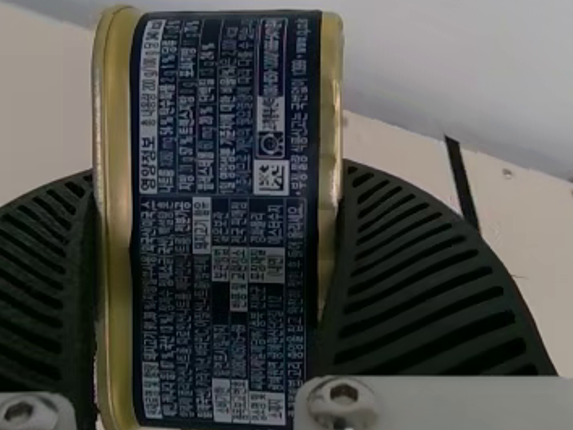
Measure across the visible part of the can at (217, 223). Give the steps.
Actual size: about 4.3 cm
Edges: (101, 223), (335, 223)
Apparent size = 335 - 101 = 234 px
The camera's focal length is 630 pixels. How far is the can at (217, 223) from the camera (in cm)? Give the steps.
Depth = focal length * actual size / apparent size = 630 * 4.3 / 234 = 11.6 cm
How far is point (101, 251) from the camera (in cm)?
11.5
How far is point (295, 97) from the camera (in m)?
0.112
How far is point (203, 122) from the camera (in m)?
0.113
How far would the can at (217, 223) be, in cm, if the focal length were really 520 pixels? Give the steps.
Depth = focal length * actual size / apparent size = 520 * 4.3 / 234 = 9.6 cm
